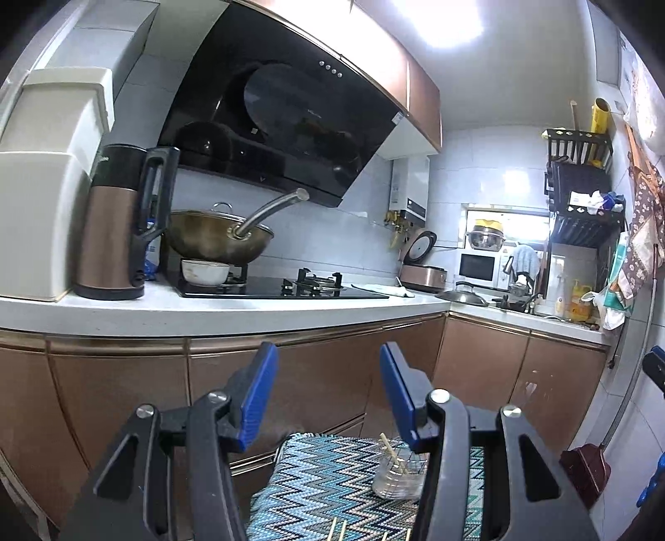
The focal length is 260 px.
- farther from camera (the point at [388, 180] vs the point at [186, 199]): point at [388, 180]
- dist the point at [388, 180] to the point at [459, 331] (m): 1.068
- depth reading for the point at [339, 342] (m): 0.624
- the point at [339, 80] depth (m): 0.720
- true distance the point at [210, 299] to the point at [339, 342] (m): 0.328
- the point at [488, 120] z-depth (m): 1.384
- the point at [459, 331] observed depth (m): 1.123
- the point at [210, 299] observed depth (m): 0.450
